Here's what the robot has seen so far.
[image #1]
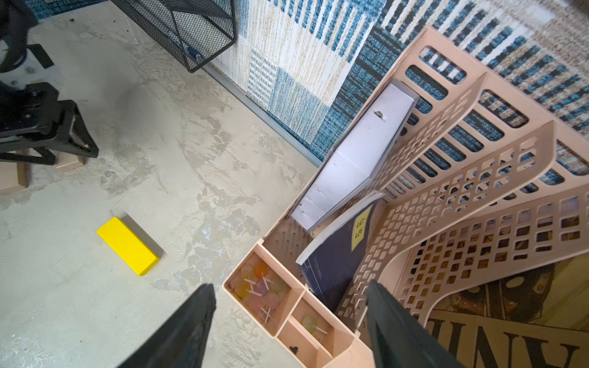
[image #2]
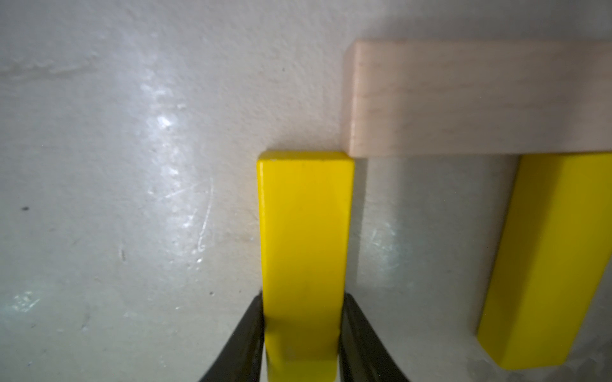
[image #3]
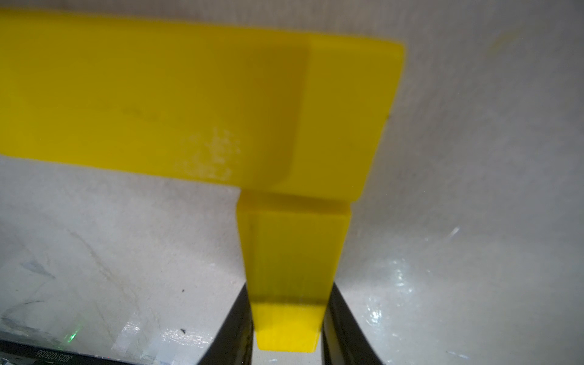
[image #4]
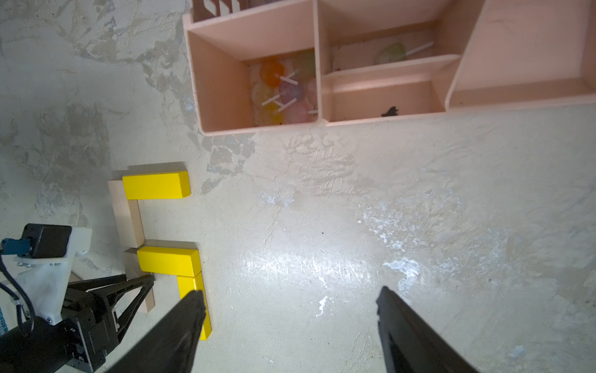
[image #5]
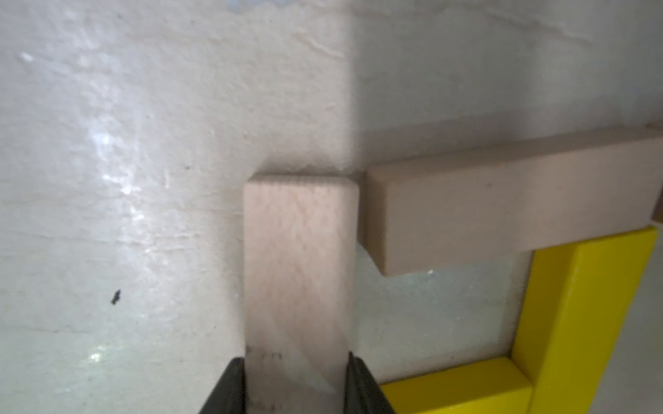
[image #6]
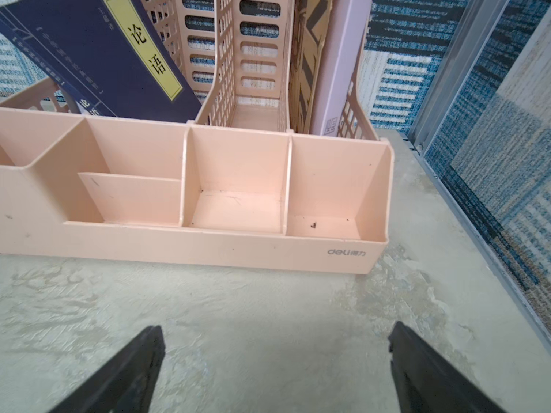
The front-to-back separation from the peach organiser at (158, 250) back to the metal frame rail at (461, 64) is 18.0 centimeters.
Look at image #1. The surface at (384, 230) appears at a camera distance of 39.1 centimeters.
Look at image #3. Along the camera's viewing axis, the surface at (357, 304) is 10.3 centimeters out.
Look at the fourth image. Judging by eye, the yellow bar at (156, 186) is 26.9 centimeters from the camera.
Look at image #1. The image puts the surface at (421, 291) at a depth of 33.4 centimeters.
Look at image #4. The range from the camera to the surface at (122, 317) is 26.3 centimeters.
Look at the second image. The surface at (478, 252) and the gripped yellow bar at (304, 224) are 8.2 centimeters apart.
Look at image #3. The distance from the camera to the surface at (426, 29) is 4.0 centimeters.
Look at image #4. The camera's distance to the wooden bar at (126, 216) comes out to 29.5 centimeters.
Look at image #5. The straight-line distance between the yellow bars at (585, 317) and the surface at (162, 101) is 15.4 centimeters.
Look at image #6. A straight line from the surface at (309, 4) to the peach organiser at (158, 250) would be 23.2 centimeters long.
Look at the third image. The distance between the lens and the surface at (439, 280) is 8.4 centimeters.
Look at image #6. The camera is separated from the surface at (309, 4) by 21.2 centimeters.
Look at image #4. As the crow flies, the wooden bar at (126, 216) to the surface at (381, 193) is 33.0 centimeters.
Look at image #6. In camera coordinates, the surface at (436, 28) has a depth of 37.4 centimeters.
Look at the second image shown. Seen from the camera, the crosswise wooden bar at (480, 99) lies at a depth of 6.3 centimeters.
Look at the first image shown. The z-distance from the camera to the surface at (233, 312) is 31.5 centimeters.
